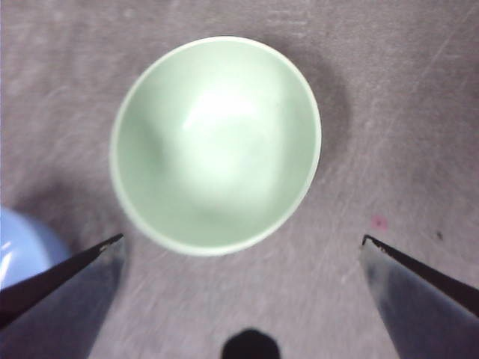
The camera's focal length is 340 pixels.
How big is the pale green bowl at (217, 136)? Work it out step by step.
Actual size ≈ 13.8 cm
Edges: (215, 37), (215, 254)
Apparent size = 254 - 37 = 217 px
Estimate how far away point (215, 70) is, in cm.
24.0
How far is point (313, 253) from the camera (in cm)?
23.8
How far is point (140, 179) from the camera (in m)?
0.233
